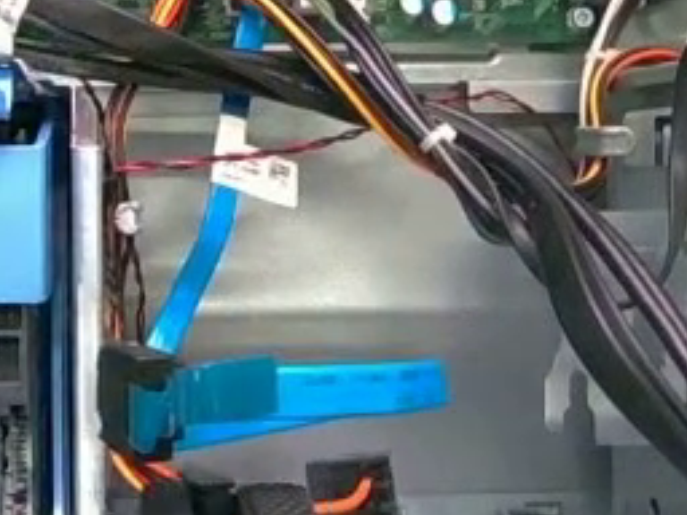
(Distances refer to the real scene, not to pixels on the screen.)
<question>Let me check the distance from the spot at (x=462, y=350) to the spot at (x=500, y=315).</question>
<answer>~0.6 in</answer>
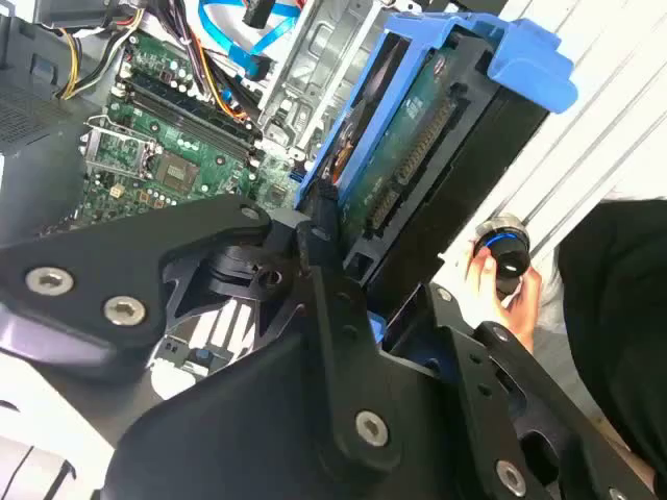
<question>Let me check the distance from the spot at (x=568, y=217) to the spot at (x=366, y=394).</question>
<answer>~20.8 in</answer>
